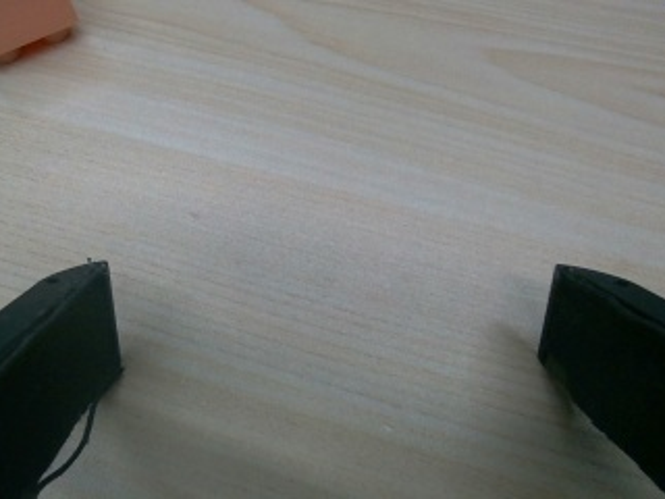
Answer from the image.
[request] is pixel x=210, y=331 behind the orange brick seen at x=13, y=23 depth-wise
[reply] no
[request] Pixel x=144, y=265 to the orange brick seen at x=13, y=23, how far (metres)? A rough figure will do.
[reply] 0.09 m
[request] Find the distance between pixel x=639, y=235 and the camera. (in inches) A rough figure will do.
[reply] 5 in
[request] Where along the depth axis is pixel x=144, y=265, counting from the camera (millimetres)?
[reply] 105 mm
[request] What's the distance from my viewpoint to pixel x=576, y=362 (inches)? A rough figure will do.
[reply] 3 in
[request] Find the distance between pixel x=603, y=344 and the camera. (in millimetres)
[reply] 76 mm
